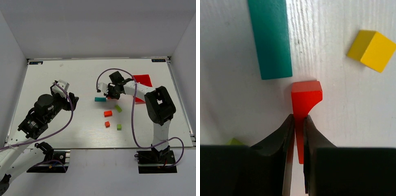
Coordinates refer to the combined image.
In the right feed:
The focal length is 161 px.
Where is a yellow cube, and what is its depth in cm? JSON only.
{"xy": [373, 49], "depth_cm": 12.4}
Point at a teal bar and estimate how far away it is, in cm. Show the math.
Location: (270, 38)
Opposite edges: (254, 40), (289, 36)
Size in the image = √((289 − 254)² + (40 − 36)²) = 35 px
Physical size ≈ 2.5 cm
Depth = focal length × physical size / size in the image = 161 × 2.5 / 35 = 11.5 cm
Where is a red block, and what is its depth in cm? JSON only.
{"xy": [306, 96], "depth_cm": 12.8}
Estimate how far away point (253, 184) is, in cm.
4.1
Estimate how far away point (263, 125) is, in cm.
15.8
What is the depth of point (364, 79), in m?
0.161
